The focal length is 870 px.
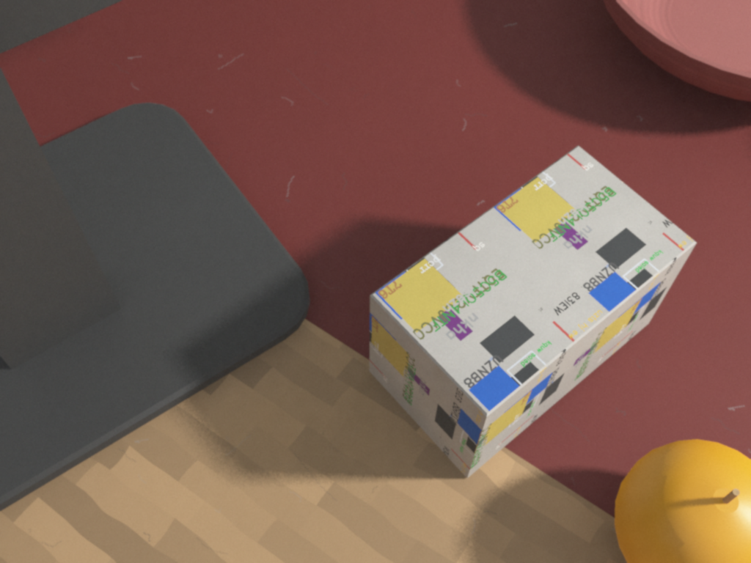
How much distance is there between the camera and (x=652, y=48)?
458 millimetres

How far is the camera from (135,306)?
412 mm

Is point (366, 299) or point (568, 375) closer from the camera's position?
point (568, 375)

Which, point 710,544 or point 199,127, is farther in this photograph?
point 199,127

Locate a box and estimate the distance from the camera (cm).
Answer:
[521, 306], 34.2 cm

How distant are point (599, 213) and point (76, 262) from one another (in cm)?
22.2

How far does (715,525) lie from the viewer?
0.313m

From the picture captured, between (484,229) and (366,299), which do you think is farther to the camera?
(366,299)

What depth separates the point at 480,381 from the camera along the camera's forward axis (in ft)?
1.067

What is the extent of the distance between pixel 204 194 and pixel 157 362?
0.315 feet

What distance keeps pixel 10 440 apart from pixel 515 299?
8.88 inches

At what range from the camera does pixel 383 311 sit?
343 millimetres

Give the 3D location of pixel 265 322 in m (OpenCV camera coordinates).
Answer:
(-0.052, 0.019, 0.408)

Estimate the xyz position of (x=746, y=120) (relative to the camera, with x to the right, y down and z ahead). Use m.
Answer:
(0.209, -0.091, 0.489)

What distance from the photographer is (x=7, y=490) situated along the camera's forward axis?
14.41 inches

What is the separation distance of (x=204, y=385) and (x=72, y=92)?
0.207 metres

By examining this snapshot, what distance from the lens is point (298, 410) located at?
15.60 inches

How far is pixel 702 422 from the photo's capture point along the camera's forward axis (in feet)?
1.299
